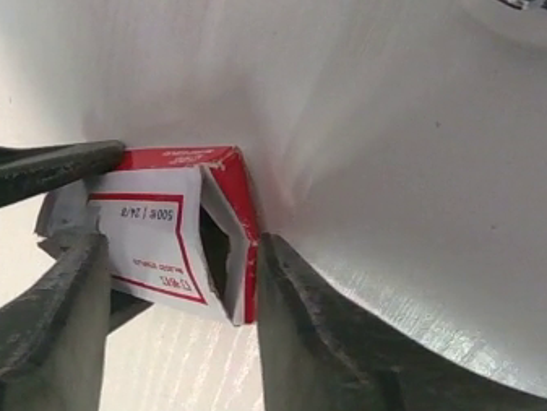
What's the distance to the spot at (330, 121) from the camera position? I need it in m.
0.137 m, roughly.
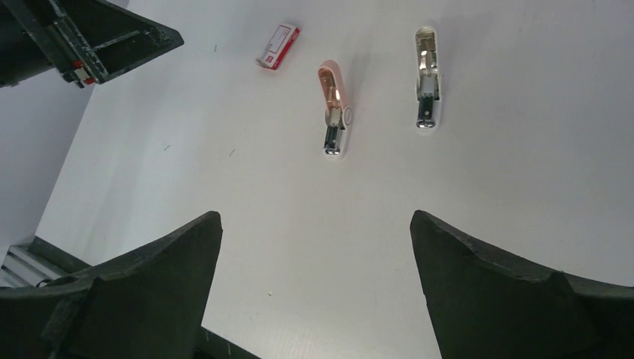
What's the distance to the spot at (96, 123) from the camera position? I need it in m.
0.656 m, roughly.
